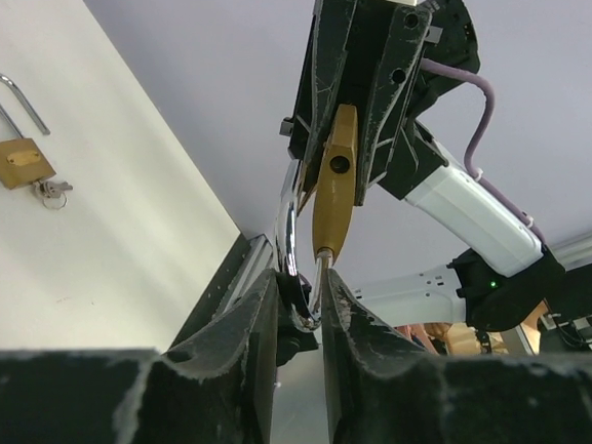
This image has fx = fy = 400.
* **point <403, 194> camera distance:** 38.3 centimeters.
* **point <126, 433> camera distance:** 3.1 centimeters.
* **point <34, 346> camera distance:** 35.7 centimeters.
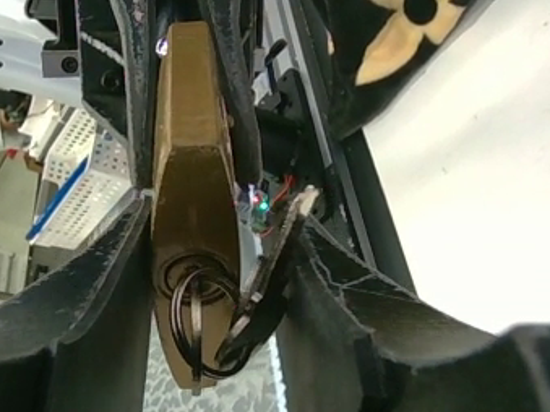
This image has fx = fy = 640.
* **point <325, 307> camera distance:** 8.9 centimeters.
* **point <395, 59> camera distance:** 52.5 centimeters.
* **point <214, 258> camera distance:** 11.7 centimeters.
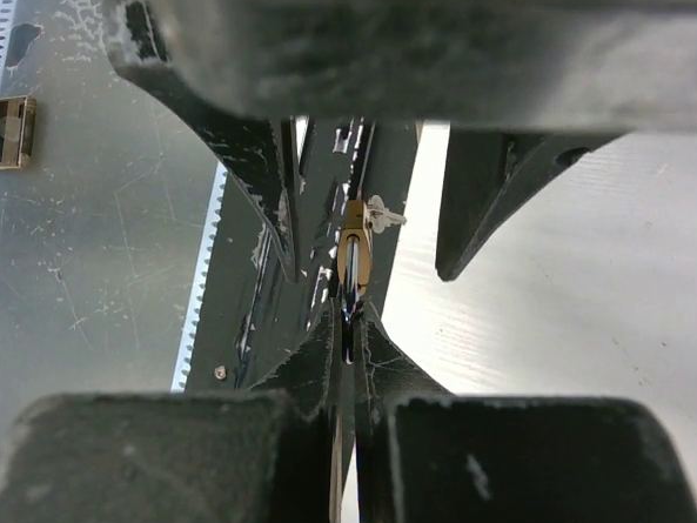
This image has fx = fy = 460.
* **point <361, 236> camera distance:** 16.6 centimeters.
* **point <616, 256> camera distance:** 27.2 centimeters.
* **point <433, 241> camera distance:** 31.9 centimeters.
